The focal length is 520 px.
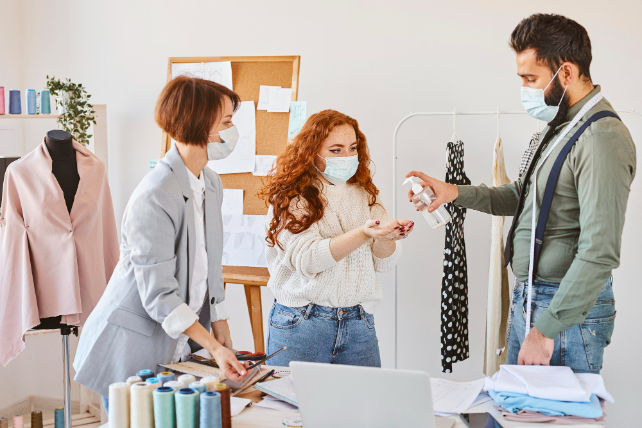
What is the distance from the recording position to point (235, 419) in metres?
1.33

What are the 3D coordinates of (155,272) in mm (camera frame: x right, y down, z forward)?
(-433, 153, 1375)

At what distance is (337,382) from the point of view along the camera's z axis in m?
1.14

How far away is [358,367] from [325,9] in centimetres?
249

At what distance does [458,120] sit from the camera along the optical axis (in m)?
2.91

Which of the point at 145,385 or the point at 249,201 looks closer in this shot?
the point at 145,385

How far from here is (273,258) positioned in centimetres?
192

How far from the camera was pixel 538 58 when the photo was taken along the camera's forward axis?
1519 mm

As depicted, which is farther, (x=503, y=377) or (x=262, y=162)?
(x=262, y=162)

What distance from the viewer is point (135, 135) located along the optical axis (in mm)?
3510

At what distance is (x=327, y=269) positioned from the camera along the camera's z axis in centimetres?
180

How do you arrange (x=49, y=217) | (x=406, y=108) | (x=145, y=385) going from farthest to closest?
(x=406, y=108) → (x=49, y=217) → (x=145, y=385)

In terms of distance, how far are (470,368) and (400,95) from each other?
1.60 metres

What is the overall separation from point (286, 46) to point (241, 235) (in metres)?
1.22

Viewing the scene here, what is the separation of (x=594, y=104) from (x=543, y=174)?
0.78 ft

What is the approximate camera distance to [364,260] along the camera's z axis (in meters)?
1.87

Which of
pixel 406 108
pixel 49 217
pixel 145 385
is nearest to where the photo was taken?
pixel 145 385

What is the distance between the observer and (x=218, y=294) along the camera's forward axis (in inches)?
65.0

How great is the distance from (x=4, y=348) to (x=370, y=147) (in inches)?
83.0

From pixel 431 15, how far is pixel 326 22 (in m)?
0.60

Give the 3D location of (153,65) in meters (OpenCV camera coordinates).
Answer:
(-1.10, -0.97, 3.43)

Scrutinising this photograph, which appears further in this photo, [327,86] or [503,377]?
[327,86]

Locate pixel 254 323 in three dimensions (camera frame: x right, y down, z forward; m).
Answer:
(-0.34, 0.56, 2.68)
